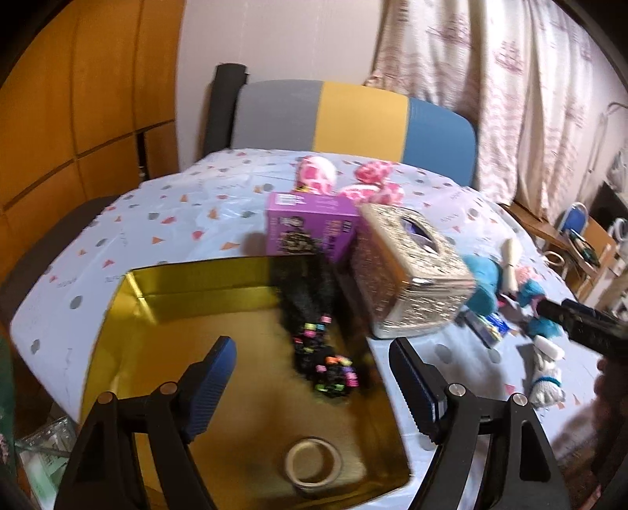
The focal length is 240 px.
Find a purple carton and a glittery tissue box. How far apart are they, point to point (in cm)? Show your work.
Purple carton: pixel (309, 225), depth ≈ 29.8 cm
Glittery tissue box: pixel (408, 270), depth ≈ 22.3 cm
Gap across the image ≈ 11.2 cm
Depth gap = 29.8 - 22.3 = 7.5 cm
Distance = sqrt(gap across the image^2 + depth gap^2) = sqrt(11.2^2 + 7.5^2) = 13.5 cm
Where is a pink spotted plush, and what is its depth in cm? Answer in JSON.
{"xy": [375, 172], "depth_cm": 38.4}
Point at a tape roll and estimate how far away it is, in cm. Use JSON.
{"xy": [313, 462], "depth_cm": 16.1}
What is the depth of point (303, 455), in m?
0.166
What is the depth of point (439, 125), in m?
0.788
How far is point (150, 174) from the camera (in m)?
0.974
